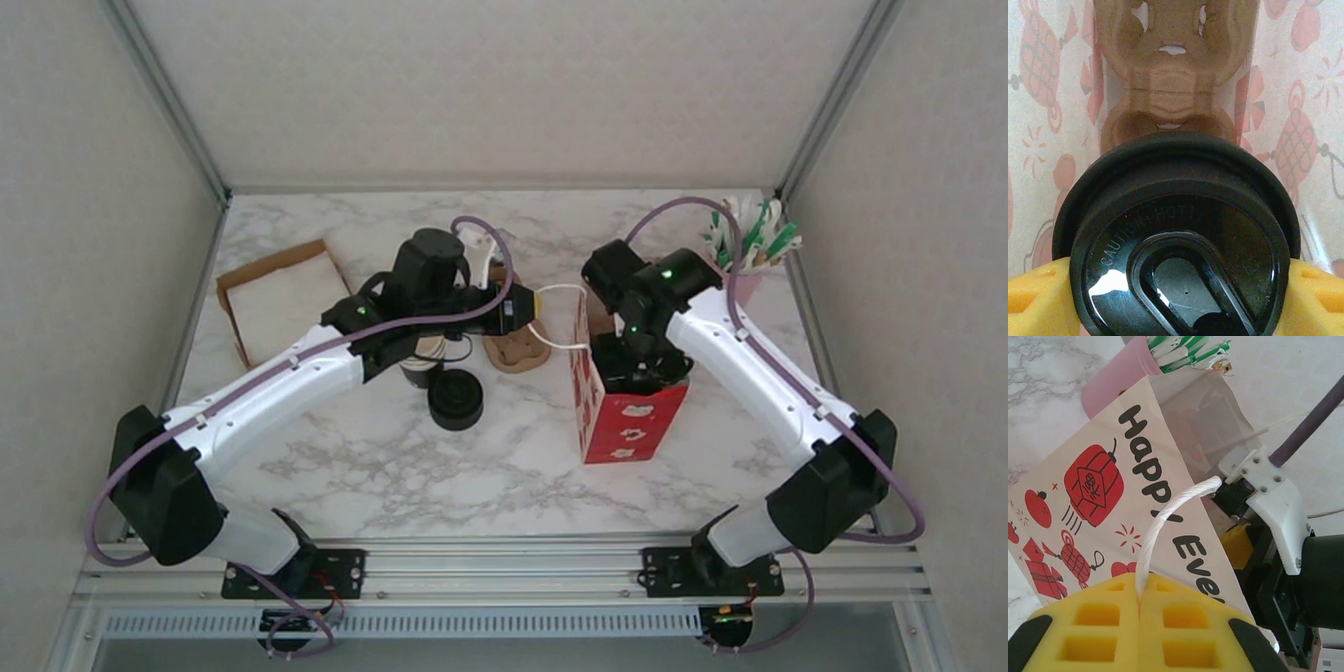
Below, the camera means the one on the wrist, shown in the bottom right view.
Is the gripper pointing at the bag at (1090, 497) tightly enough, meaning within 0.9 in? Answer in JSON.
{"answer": false}
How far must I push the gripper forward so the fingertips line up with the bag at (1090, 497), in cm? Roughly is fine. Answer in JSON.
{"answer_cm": 10}
